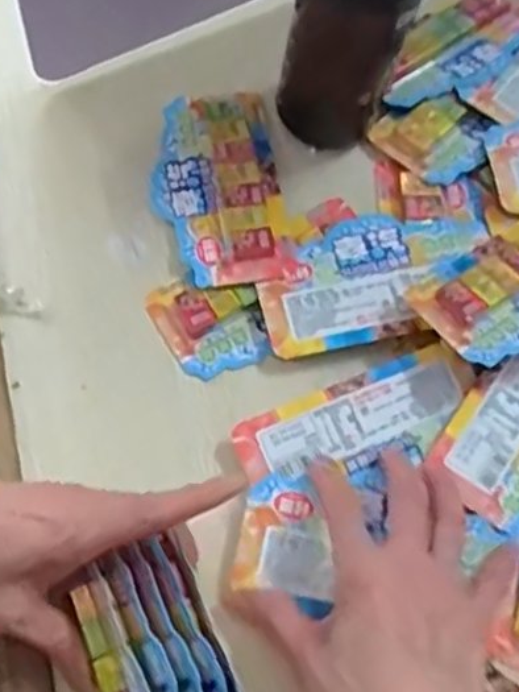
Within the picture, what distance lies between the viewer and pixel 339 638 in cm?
36.1

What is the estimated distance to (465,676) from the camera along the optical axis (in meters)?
0.33

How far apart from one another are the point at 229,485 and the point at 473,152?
0.977 feet

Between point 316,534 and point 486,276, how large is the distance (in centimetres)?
17.5

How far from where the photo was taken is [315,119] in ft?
1.63

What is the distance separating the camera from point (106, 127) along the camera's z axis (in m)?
0.51

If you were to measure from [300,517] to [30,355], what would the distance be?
0.18 meters

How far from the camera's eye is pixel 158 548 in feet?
1.18

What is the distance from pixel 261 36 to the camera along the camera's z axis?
0.54 metres

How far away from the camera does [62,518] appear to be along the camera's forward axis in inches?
13.74

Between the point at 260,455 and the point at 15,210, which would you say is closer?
the point at 260,455

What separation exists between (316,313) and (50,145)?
0.661 ft

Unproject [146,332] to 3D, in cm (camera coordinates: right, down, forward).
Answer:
(-6.5, -0.8, 46.2)

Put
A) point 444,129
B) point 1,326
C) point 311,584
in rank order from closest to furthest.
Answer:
point 311,584
point 1,326
point 444,129

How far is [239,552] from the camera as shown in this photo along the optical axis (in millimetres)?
414

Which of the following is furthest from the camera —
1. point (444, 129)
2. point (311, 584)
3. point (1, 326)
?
point (444, 129)

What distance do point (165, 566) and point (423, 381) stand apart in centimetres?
18.5

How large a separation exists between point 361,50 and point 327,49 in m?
0.02

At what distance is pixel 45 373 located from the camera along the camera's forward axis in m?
0.45

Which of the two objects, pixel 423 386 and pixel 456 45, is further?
pixel 456 45

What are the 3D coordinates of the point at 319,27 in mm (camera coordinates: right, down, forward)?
(33, -175, 436)

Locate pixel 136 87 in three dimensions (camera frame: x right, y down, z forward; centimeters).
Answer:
(-8.1, -17.0, 52.2)
